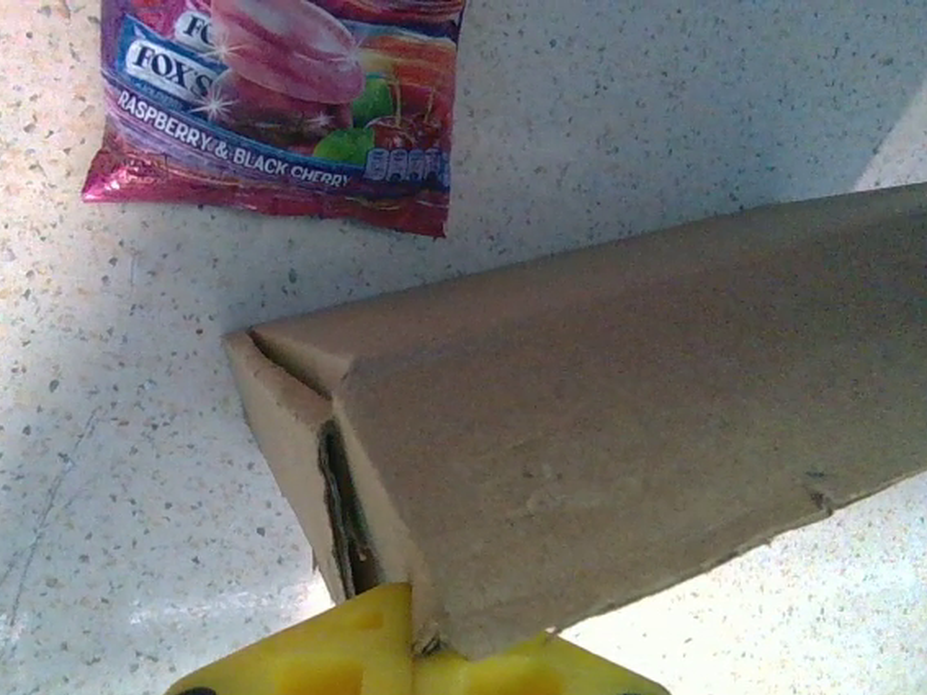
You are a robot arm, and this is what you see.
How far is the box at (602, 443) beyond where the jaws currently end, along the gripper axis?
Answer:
about 1.5 centimeters
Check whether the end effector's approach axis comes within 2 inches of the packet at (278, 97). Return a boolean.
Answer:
false
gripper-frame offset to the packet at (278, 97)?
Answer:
left by 4.4 centimeters, then up by 6.5 centimeters, then forward by 15.0 centimeters
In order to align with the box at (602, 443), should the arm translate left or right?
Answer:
right
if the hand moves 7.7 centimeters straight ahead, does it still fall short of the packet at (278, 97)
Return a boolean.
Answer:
true
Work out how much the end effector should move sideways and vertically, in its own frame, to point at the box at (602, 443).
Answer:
right by 2.8 centimeters, then up by 2.2 centimeters
